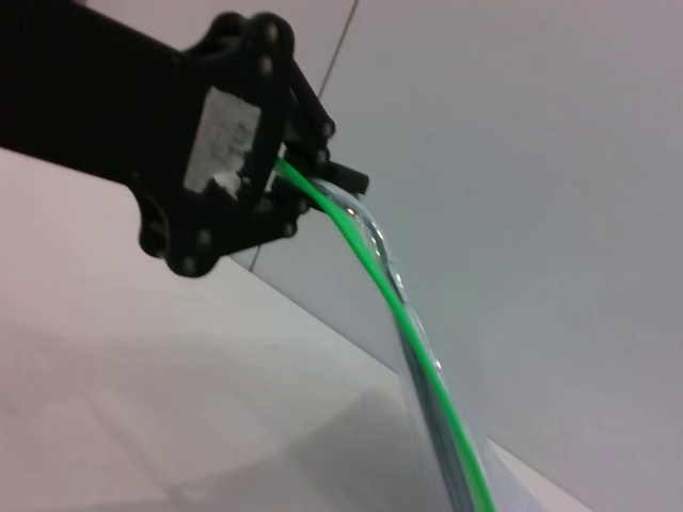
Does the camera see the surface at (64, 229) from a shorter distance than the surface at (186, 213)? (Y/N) N
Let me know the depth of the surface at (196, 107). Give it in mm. The photo places the surface at (196, 107) at a depth of 169 millimeters.
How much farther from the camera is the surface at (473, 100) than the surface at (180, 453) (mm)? The difference in camera distance, the surface at (473, 100) minus the surface at (180, 453), is 166 millimeters.
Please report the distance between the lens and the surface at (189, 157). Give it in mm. The distance between the lens and the surface at (189, 157) is 173 millimeters.
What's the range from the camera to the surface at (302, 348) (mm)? The surface at (302, 348) has a depth from the camera of 483 millimeters.
